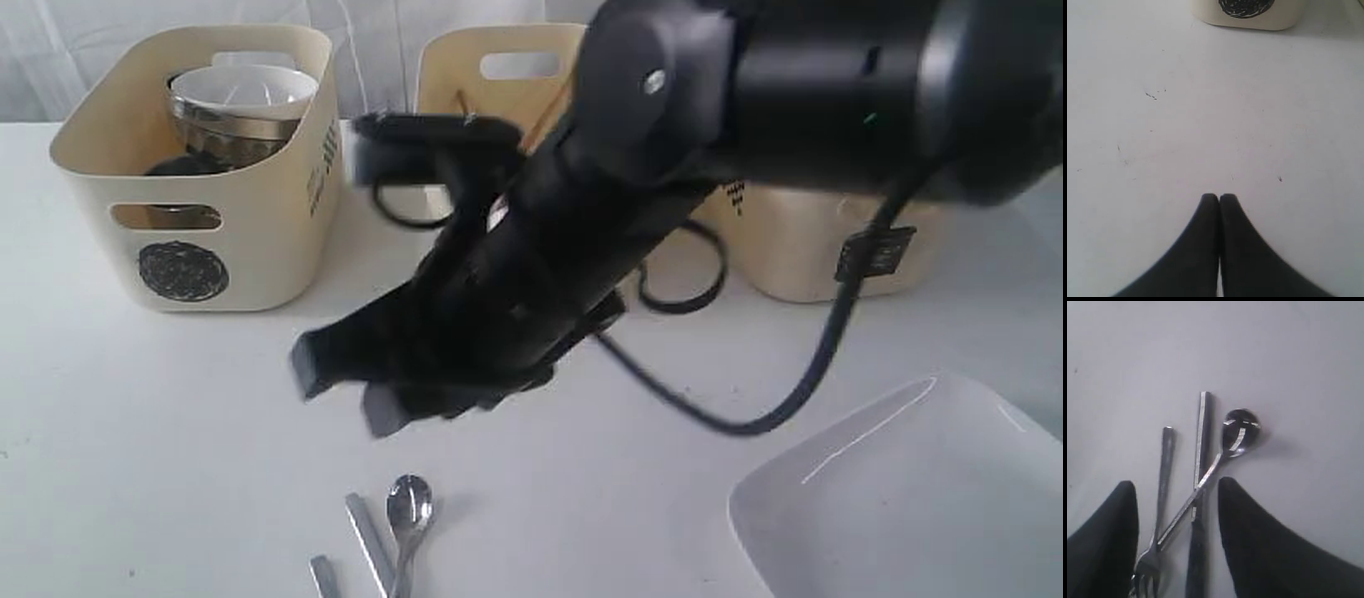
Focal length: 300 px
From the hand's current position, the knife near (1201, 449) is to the right.
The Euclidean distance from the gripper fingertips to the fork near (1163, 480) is 7 in.
